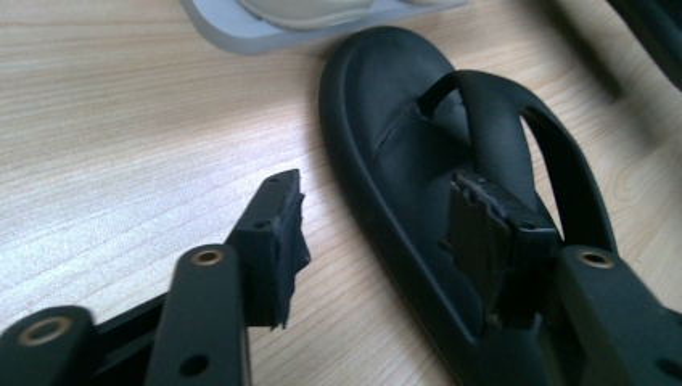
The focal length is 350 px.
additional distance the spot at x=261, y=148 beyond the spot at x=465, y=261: 7 cm.
